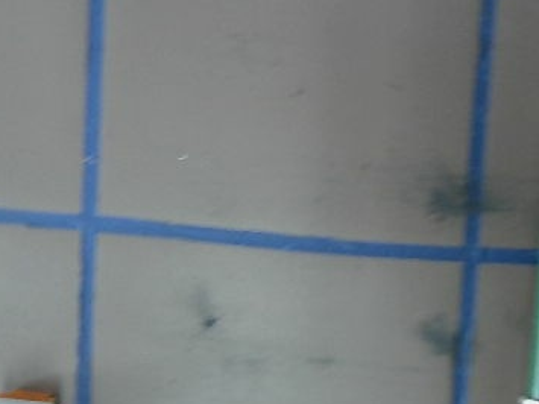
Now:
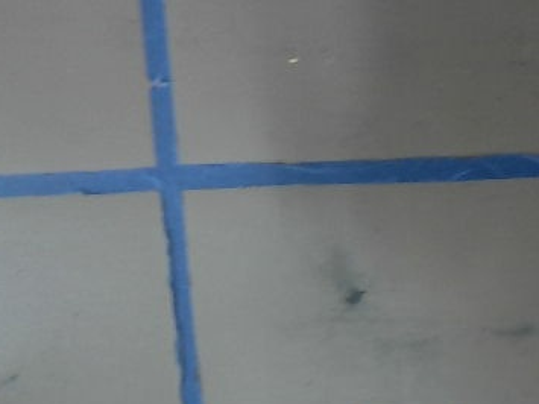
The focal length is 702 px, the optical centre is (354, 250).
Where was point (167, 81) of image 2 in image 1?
[96, 159]
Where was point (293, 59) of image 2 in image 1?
[182, 157]
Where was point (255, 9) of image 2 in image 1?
[163, 121]
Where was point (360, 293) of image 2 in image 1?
[214, 320]
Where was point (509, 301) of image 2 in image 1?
[315, 338]
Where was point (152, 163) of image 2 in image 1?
[78, 211]
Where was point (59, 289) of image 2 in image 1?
out of view
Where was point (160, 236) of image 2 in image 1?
[76, 262]
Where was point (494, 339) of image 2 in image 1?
[302, 364]
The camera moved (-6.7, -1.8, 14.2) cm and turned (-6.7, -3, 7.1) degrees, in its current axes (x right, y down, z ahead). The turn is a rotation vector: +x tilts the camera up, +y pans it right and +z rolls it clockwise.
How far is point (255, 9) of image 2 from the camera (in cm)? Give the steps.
Same point in image 1: (163, 121)
Lens distortion: small
Corrected for the turn = (163, 121) rotated by (6.7, 3, -7.1) degrees = (178, 59)
Parallax in x = 178 - 255 = -77 px
Pixels from centre = 178 - 354 = -176 px
Depth = (focal length * move right - pixels from centre * move ahead) / parallax = (702 * (-6.7) - (-176) * 14.2) / (-77) = (-4703.4 - (-2499.2)) / (-77) = -2204.2 / (-77) = 28.6 cm
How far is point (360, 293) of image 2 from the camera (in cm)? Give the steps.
Same point in image 1: (214, 320)
Lens distortion: small
Corrected for the turn = (214, 320) rotated by (6.7, 3, -7.1) degrees = (257, 252)
Parallax in x = 257 - 360 = -103 px
Pixels from centre = 257 - 354 = -97 px
Depth = (focal length * move right - pixels from centre * move ahead) / parallax = (702 * (-6.7) - (-97) * 14.2) / (-103) = (-4703.4 - (-1377.4)) / (-103) = -3326 / (-103) = 32.3 cm
